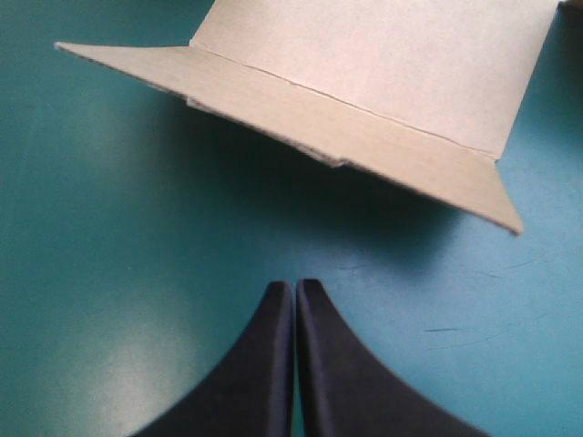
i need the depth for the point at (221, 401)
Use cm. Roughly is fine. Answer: approx. 7 centimetres
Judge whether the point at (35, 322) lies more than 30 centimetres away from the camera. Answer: no
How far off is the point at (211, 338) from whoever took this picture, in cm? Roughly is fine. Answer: approx. 21 centimetres
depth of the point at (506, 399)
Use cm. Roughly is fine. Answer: approx. 19 centimetres
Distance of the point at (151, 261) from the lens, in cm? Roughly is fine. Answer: approx. 22 centimetres
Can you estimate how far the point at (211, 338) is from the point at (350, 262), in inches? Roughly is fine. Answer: approx. 3 inches
